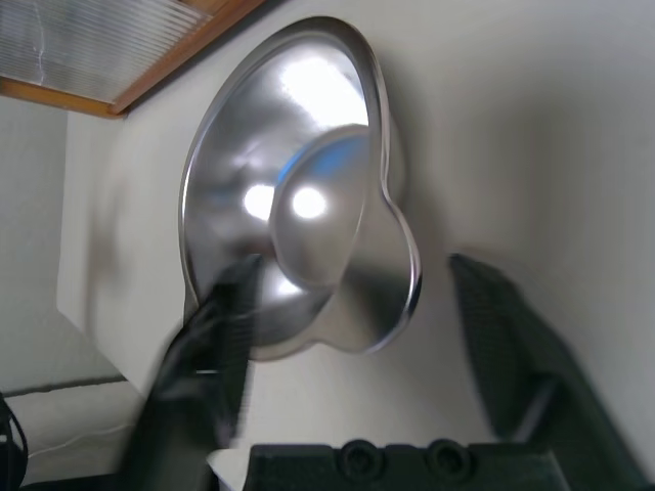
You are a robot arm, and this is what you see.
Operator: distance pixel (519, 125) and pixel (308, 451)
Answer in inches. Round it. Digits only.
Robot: 4
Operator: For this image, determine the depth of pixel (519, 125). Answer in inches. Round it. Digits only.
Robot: 5
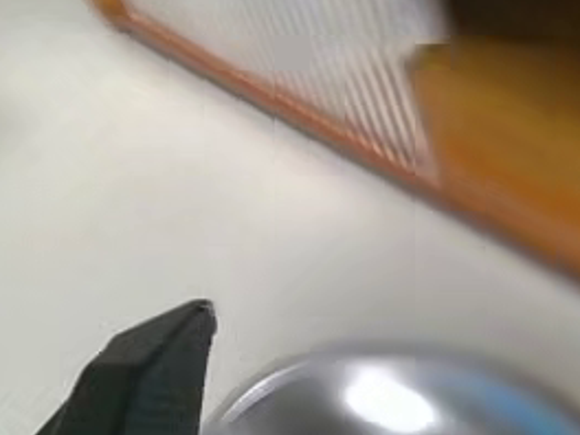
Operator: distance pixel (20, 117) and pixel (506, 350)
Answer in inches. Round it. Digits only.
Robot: 11
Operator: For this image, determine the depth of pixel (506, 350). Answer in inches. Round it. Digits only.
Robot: 11
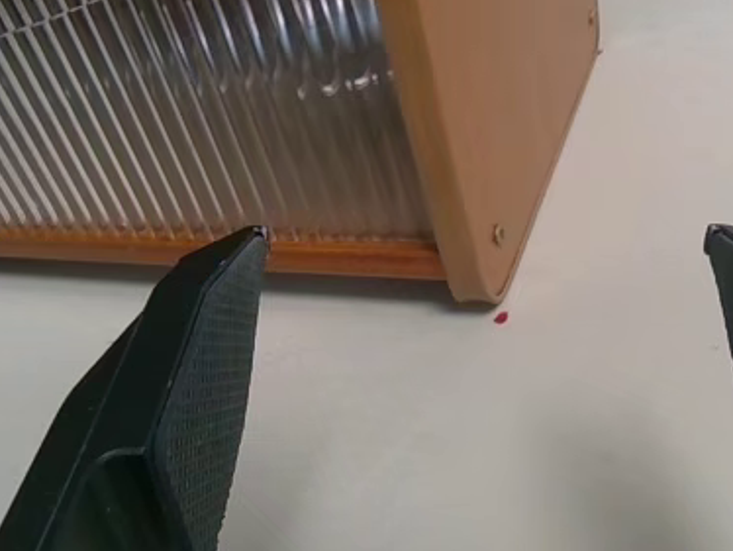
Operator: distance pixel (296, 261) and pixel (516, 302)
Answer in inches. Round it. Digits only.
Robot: 2
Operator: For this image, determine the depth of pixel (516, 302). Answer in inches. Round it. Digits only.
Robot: 7
